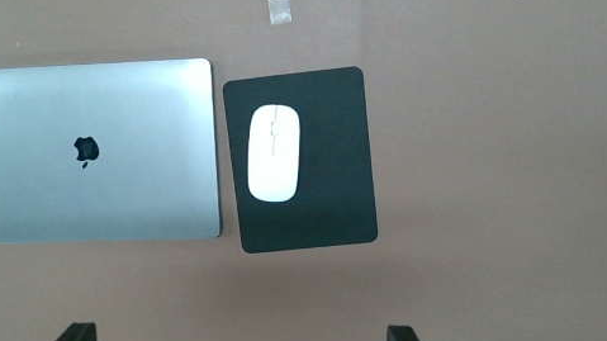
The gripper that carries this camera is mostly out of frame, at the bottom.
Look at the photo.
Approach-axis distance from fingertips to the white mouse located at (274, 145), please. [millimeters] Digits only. 400
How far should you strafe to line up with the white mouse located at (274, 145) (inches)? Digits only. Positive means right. 0.4
